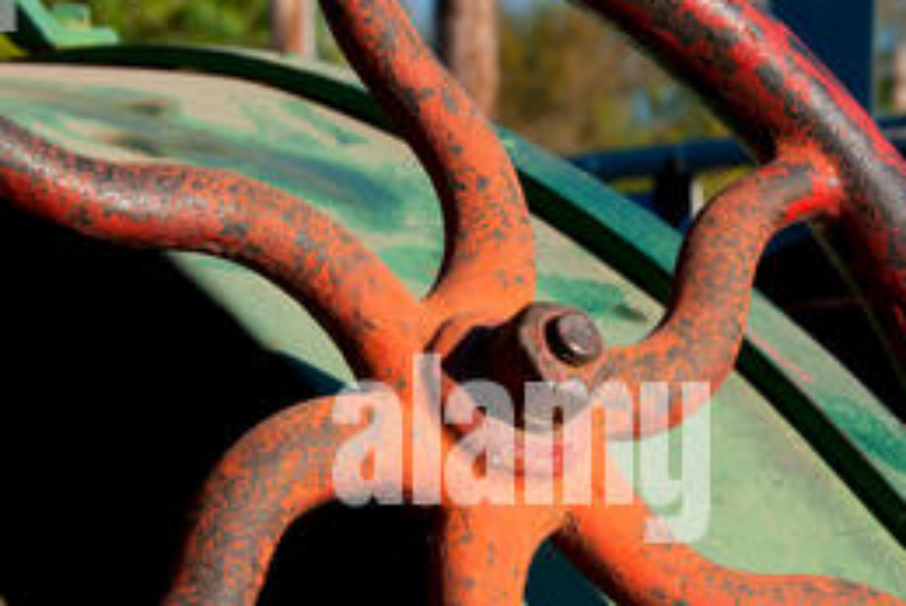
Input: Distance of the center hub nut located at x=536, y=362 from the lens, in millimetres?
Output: about 799 millimeters
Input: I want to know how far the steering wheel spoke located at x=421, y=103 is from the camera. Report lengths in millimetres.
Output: about 869 millimeters
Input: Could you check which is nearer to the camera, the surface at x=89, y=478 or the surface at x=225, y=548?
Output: the surface at x=225, y=548
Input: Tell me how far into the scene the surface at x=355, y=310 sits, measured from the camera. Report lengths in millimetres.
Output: about 818 millimeters
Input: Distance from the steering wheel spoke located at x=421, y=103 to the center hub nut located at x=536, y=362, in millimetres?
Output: about 109 millimeters
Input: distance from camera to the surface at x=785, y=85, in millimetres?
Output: about 947 millimeters
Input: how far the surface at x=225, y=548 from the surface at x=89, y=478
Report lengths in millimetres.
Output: about 348 millimeters
